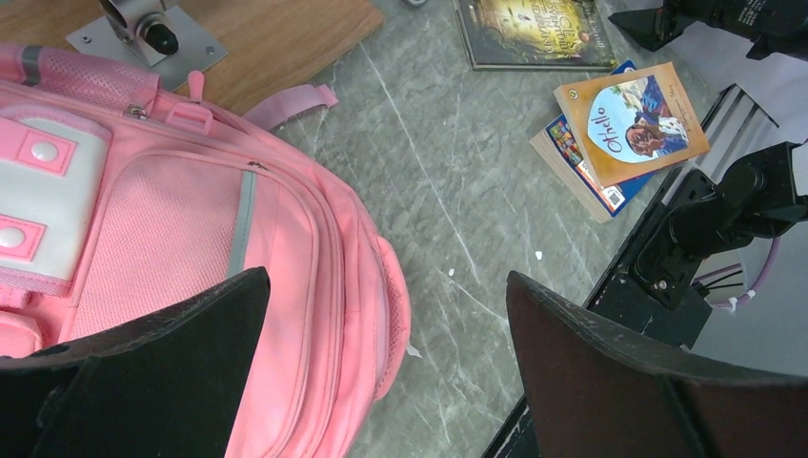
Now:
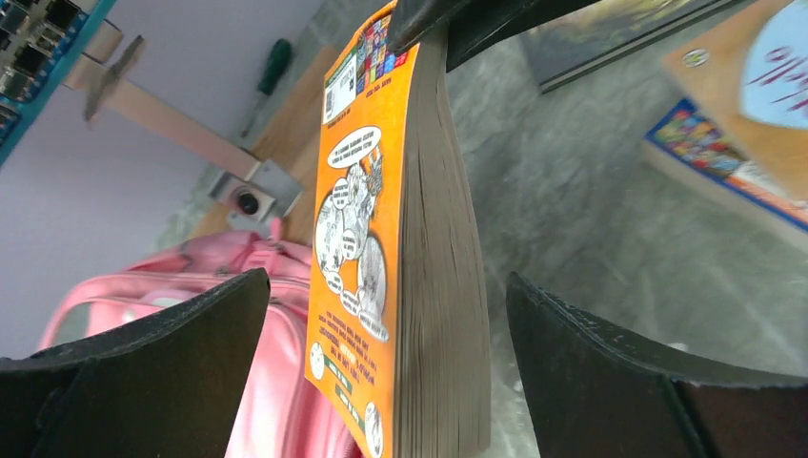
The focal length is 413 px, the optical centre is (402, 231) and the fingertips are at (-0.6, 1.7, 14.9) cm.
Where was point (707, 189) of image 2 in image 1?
[561, 169]
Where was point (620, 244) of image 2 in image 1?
[514, 189]
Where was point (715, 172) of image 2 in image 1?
[571, 161]
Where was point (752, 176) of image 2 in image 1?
[584, 169]
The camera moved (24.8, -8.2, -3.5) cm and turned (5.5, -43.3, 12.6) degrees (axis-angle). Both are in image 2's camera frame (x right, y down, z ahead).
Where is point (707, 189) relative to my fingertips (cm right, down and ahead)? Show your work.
In image 1: (561, 169)
Lens distortion: small
Without the rotation = (561, 169) rotated by (-5.5, 43.3, -12.6) degrees = (1188, 40)
Disparity in x = 1188 − 707 = 481 px
Pixels from centre = 1188 − 402 = 786 px
Depth = (focal length × move right − pixels from centre × move ahead) / disparity = (413 × 24.8 − 786 × (-3.5)) / 481 = (10242.4 − (-2751)) / 481 = 12993.4 / 481 = 27.0 cm
Right of the camera ≈ 20.2 cm
Down from the camera ≈ -2.8 cm
Offset = (right, down, depth) − fingertips = (20.2, -2.8, 27.0) − (-0.6, 1.7, 14.9) = (20.8, -4.5, 12.1) cm
If I closed now, would that point be between the fingertips? no
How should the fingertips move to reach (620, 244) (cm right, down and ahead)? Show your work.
In image 1: (514, 189)
Lens distortion: small
Without the rotation = (514, 189) rotated by (-5.5, 43.3, -12.6) degrees = (1039, 117)
Disparity in x = 1039 − 620 = 419 px
Pixels from centre = 1039 − 402 = 637 px
Depth = (focal length × move right − pixels from centre × move ahead) / disparity = (413 × 24.8 − 637 × (-3.5)) / 419 = (10242.4 − (-2229.5)) / 419 = 12471.9 / 419 = 29.8 cm
Right of the camera ≈ 15.9 cm
Down from the camera ≈ 0.9 cm
Offset = (right, down, depth) − fingertips = (15.9, 0.9, 29.8) − (-0.6, 1.7, 14.9) = (16.5, -0.8, 14.9) cm
If I closed now, would that point be between the fingertips? no
